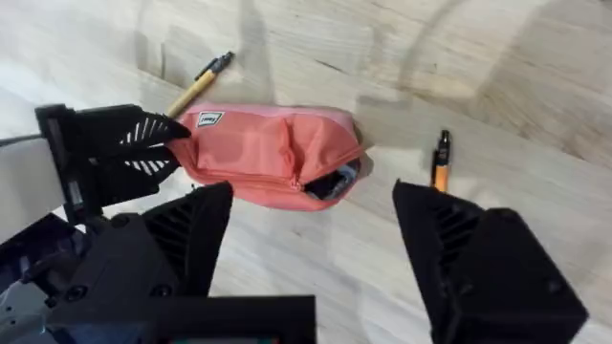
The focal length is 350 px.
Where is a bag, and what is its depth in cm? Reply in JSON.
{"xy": [283, 151], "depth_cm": 32.3}
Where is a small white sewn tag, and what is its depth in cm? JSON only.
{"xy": [208, 118], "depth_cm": 37.4}
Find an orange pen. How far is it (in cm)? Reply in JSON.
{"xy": [441, 165], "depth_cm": 33.0}
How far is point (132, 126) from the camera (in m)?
0.330
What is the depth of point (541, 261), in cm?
11.3
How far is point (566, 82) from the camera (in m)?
0.276
